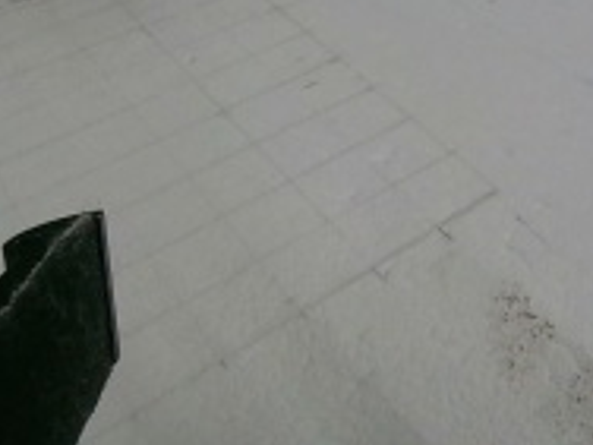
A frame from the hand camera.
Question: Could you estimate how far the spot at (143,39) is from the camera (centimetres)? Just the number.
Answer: 25

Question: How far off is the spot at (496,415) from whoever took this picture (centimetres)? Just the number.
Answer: 16

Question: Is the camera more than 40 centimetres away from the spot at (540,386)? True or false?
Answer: false

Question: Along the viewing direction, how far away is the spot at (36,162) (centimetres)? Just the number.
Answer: 21

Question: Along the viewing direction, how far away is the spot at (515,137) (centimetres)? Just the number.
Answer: 22

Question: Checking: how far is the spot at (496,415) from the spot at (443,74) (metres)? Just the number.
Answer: 0.13

